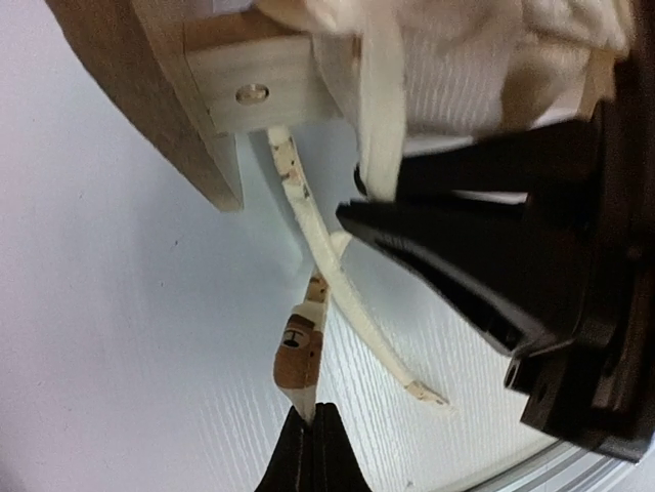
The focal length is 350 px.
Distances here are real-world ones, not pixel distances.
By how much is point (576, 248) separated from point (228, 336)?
170 millimetres

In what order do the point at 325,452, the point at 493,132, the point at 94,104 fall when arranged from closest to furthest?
the point at 325,452 → the point at 493,132 → the point at 94,104

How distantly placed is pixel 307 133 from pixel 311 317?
0.129 meters

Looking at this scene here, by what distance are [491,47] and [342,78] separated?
3.6cm

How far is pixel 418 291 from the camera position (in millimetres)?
197

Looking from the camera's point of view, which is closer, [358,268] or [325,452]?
[325,452]

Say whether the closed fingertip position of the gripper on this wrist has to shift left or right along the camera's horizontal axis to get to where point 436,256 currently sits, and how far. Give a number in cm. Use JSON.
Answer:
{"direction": "right", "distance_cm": 3.0}

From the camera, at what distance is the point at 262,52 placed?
0.076 meters

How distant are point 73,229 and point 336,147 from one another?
171 millimetres

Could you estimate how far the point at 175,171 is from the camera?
19.0 centimetres

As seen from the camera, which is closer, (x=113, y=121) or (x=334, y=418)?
(x=334, y=418)

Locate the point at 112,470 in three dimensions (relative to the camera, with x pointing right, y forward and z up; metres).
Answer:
(-0.136, 0.168, -0.152)

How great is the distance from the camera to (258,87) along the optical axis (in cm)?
8.8

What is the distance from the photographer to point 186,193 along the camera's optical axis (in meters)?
0.190

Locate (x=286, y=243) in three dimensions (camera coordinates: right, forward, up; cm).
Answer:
(-1.7, 19.3, -0.2)

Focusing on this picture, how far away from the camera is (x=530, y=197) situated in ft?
0.293

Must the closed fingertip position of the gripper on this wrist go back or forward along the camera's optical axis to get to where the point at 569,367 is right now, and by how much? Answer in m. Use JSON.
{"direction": "back", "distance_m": 0.026}

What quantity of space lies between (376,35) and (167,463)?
0.237 m

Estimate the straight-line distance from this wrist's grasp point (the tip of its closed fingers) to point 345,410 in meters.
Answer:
0.106

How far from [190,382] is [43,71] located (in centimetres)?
25.0

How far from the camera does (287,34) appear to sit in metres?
0.072

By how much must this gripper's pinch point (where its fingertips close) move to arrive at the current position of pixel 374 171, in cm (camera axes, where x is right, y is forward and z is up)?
(1.6, 0.1, 7.2)

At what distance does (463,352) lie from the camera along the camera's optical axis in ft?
0.647

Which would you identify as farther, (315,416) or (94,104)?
(94,104)

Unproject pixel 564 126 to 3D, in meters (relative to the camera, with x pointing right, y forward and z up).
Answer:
(0.068, 0.076, 0.031)

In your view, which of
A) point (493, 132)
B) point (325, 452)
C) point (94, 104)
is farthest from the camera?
point (94, 104)

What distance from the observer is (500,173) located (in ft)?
0.286
